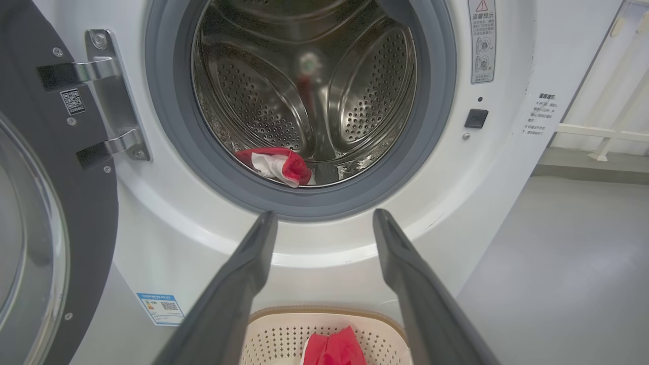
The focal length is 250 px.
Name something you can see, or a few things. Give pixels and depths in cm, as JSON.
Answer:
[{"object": "washing machine door", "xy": [50, 203], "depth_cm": 19.2}]

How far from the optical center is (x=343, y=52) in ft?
1.67

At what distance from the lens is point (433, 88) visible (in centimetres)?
26.4

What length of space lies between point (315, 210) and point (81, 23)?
0.32 meters

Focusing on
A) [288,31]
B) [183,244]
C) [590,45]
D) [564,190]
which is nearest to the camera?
[590,45]

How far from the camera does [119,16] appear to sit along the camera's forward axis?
218mm

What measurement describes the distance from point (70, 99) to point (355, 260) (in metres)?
0.38

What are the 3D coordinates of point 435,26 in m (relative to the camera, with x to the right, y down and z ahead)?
(0.107, -0.146, 0.232)

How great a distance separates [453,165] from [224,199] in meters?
0.31

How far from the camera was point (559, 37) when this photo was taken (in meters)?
0.22

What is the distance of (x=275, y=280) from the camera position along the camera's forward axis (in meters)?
0.40

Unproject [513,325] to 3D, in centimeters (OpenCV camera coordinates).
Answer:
(42.7, 33.5, 53.4)

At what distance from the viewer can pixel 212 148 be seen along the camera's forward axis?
326 mm

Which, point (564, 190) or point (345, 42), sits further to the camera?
point (564, 190)

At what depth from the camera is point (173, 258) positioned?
1.215 feet

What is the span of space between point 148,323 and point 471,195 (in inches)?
25.94

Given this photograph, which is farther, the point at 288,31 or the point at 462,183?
the point at 288,31

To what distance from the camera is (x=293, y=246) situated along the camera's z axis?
0.39 meters
